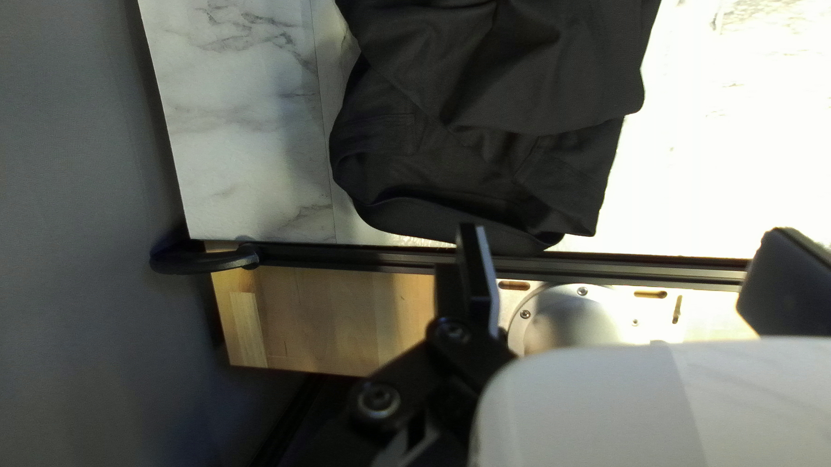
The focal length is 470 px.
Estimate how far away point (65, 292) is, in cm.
38.6
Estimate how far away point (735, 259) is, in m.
0.393
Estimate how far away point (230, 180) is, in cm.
45.0
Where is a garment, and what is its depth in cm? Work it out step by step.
Pixel: (494, 88)
Edge pixels: (333, 127), (620, 127)
Size in pixels = 620 - 333 = 287 px
True size ≈ 21.5 cm
Distance = focal length · true size / size in pixels = 470 · 21.5 / 287 = 35.2 cm
